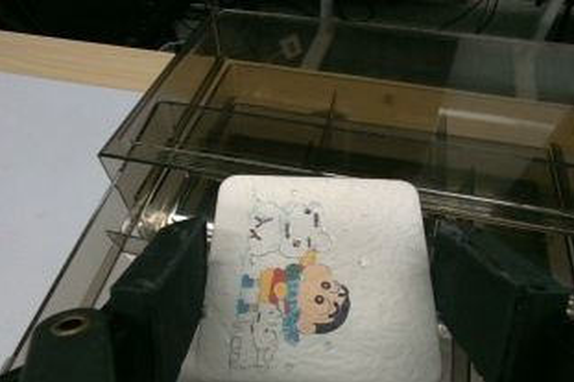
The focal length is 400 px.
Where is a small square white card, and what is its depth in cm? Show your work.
Location: (320, 318)
Edge pixels: (209, 278), (431, 285)
Apparent size = √((431 - 209)² + (285 - 278)²) = 222 px
Actual size ≈ 5.0 cm
Depth = focal length × actual size / apparent size = 400 × 5.0 / 222 = 9.0 cm
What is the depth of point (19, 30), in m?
1.218
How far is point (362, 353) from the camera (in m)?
0.084
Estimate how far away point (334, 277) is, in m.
0.091
